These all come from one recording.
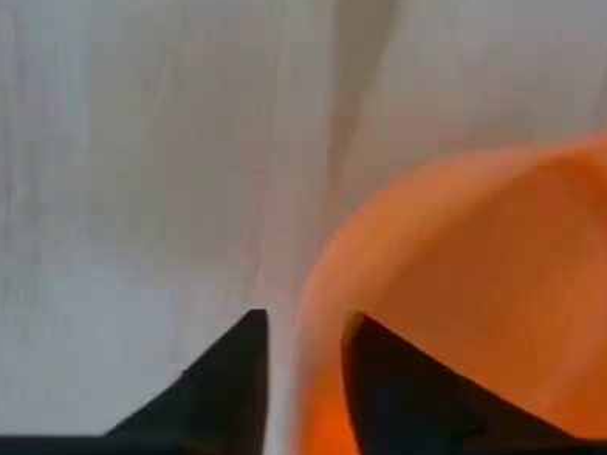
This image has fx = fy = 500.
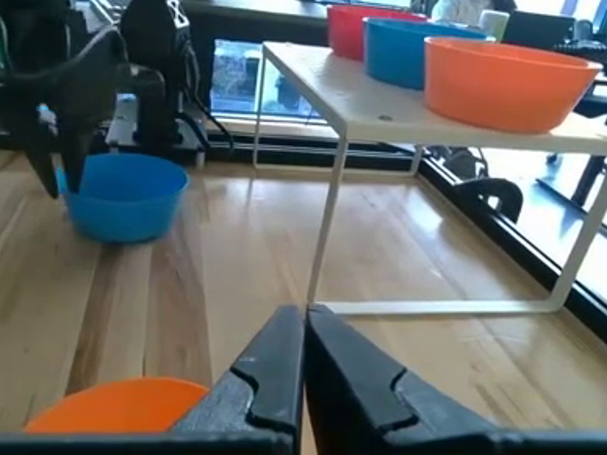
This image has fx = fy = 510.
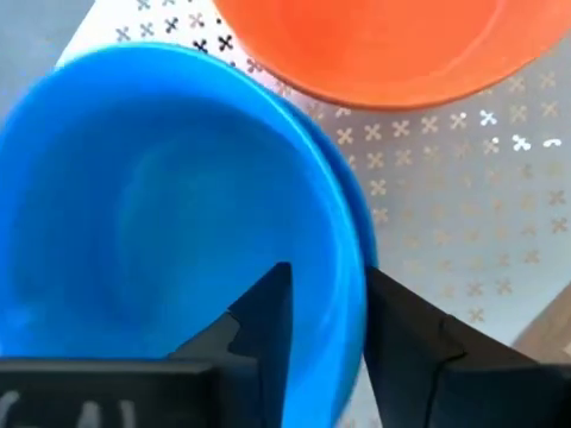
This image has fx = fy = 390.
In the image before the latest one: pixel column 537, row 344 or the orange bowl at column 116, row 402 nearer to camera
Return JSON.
{"estimate": "orange bowl at column 116, row 402"}
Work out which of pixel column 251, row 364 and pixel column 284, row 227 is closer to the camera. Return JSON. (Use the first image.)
{"estimate": "pixel column 251, row 364"}
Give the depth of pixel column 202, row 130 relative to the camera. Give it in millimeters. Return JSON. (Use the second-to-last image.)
{"estimate_mm": 667}
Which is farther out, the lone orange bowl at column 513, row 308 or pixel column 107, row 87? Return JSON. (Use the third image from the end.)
{"estimate": "lone orange bowl at column 513, row 308"}
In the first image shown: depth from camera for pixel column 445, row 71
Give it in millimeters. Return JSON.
{"estimate_mm": 131}
